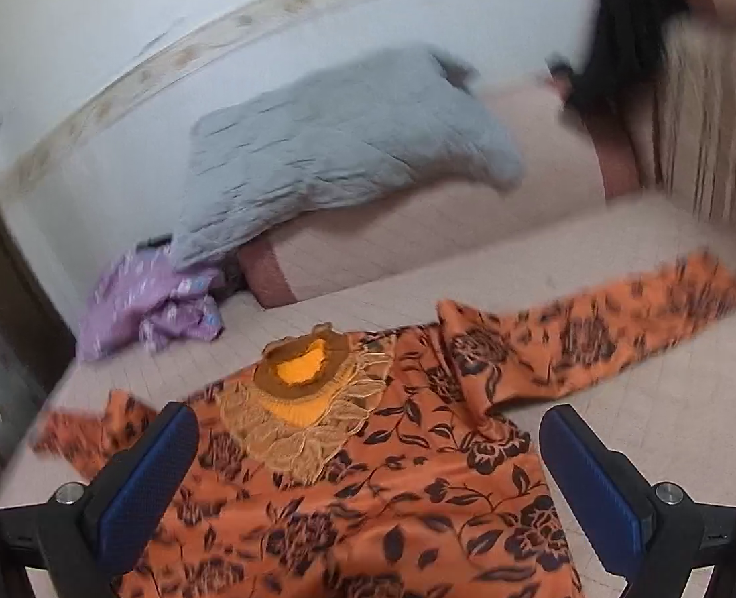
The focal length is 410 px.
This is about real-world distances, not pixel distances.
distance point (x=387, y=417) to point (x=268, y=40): 868 millimeters
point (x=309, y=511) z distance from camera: 354 millimeters
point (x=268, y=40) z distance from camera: 815 millimeters
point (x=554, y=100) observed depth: 695 millimeters
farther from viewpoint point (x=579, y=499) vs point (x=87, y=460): point (x=87, y=460)
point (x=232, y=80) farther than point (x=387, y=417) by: 432 millimeters
